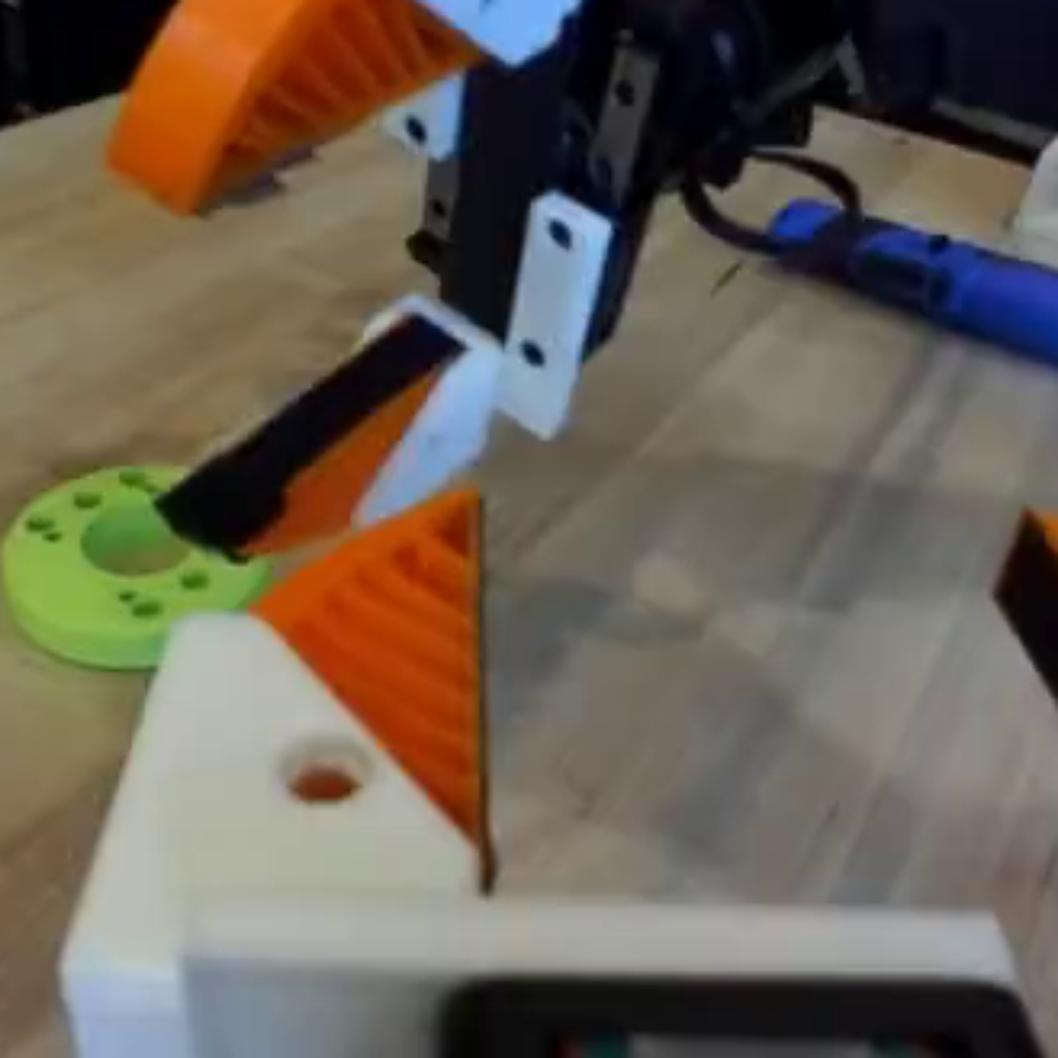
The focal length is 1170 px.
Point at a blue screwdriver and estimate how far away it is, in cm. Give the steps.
Position in the image: (1046, 313)
Edges: (974, 334), (996, 257)
Size in the image = sqrt((996 - 974)^2 + (334 - 257)^2) = 80 px
Real size: about 4.1 cm
Depth = focal length * real size / size in the image = 1170 * 4.1 / 80 = 60.0 cm
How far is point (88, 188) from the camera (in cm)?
64.8
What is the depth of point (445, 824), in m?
0.105
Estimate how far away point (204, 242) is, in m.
0.616
